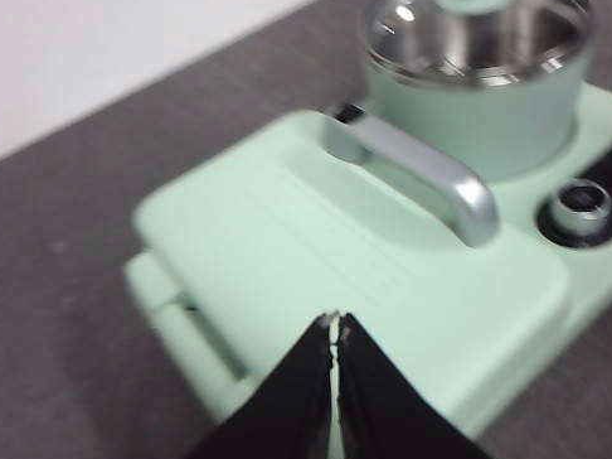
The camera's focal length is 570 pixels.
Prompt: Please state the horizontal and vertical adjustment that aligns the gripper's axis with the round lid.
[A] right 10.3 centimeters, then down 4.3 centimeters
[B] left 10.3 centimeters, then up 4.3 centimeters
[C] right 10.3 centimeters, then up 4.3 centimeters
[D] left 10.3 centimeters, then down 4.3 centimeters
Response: [C]

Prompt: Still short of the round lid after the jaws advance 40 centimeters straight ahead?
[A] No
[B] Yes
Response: [A]

